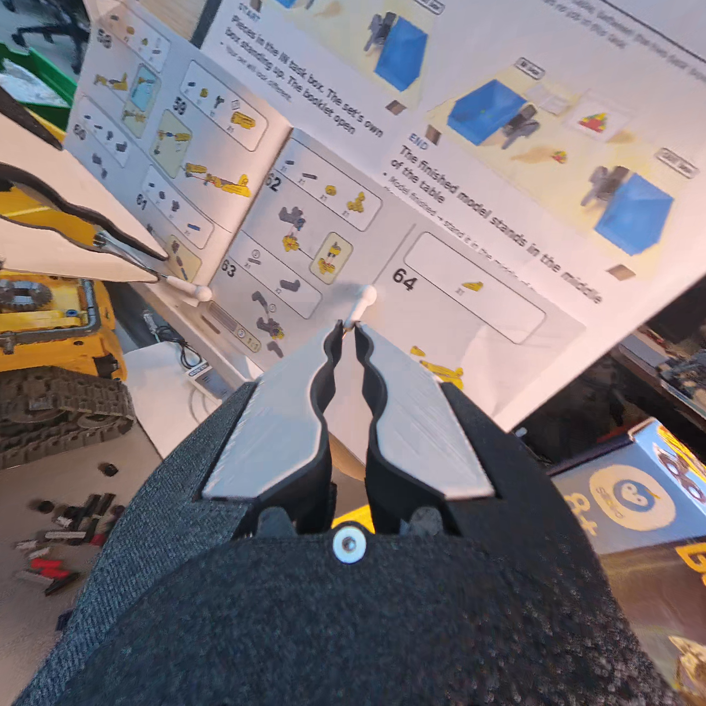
please estimate depth for pixel (410, 272)
Answer in millimeters. Write numbers in words. Answer: one hundred fifty-seven millimetres
Let me know the depth of pixel (642, 483). Answer in millimeters. Write numbers in words. Answer: two hundred eight millimetres
Depth of pixel (291, 125) from the viewer? Answer in millimeters. Write numbers in words. Answer: one hundred sixty-nine millimetres
Depth-wise, which is further back, pixel (83, 610) or pixel (18, 574)? Answer: pixel (18, 574)
I'm wondering how far pixel (18, 574) is from pixel (642, 483). Answer in millimeters. Write numbers in words. Answer: four hundred thirty-six millimetres
Find the real distance, not the image one, between pixel (83, 610) and pixel (498, 279). Answer in millimeters. Write numbers in words. Answer: one hundred sixty-eight millimetres
Could you check if pixel (334, 443) is closer to the camera than 100 millimetres? (yes/no) Answer: no
what is distance between pixel (410, 272) and pixel (334, 443)
Answer in millimeters. Write numbers in words. Answer: one hundred ten millimetres
